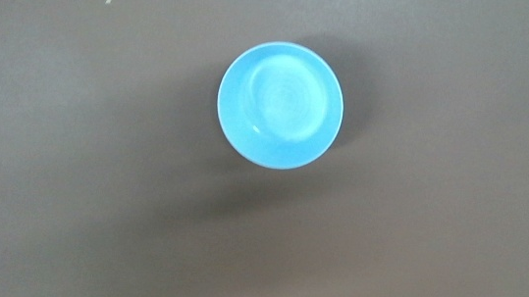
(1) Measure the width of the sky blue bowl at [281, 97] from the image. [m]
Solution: 0.122 m
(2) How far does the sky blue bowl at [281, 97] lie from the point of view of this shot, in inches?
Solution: 15.8 in
